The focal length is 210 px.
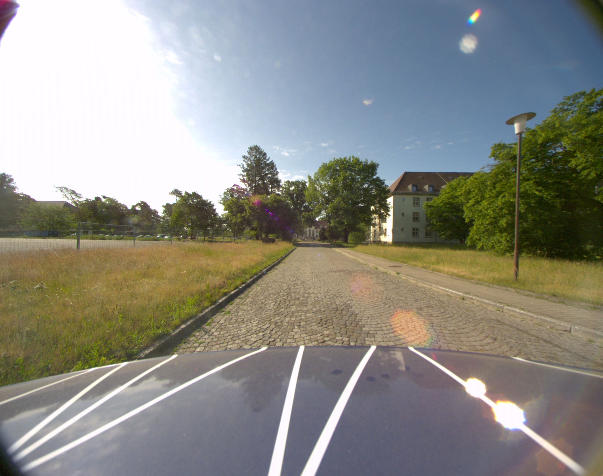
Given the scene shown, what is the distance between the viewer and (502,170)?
1537cm

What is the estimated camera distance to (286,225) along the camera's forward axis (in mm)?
46140

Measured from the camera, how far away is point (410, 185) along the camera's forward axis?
162 feet

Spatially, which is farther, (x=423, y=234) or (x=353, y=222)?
(x=423, y=234)

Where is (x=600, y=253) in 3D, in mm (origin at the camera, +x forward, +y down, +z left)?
(13995, 882, -19650)

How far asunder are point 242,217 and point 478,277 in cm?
4190

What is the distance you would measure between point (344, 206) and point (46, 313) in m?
37.9

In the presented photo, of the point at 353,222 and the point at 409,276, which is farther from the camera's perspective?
the point at 353,222

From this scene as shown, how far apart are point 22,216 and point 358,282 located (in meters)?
115

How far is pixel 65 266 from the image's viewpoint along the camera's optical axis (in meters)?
6.22

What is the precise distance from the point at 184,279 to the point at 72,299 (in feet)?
7.86

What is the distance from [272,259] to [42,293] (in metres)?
10.6

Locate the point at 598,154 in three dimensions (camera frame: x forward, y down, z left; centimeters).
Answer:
(1210, -492, -1693)

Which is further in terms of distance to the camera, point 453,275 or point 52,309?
point 453,275

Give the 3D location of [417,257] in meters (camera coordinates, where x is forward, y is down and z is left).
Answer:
(13.71, 1.13, -7.41)

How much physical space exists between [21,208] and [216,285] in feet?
367

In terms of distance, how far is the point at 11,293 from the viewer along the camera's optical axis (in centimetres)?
456

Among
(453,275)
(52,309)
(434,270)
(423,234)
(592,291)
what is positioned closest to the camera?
(52,309)

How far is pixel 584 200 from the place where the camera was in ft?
50.0

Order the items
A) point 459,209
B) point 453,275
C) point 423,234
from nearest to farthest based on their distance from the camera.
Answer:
point 453,275 → point 459,209 → point 423,234

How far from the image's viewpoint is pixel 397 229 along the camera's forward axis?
48.1 metres

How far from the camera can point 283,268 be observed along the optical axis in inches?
478

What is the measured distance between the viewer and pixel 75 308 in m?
3.62
